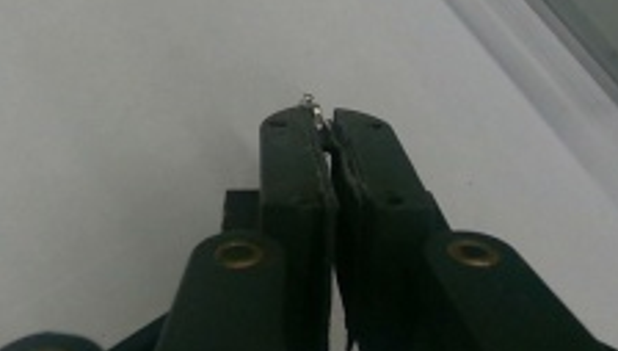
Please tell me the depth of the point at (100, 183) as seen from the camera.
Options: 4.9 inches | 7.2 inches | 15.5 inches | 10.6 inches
4.9 inches
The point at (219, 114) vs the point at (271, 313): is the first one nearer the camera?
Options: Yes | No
No
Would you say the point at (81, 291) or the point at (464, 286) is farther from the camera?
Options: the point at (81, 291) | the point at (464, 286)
the point at (81, 291)
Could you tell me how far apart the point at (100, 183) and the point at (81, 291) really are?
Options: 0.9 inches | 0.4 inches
0.9 inches
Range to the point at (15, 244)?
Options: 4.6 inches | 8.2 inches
4.6 inches
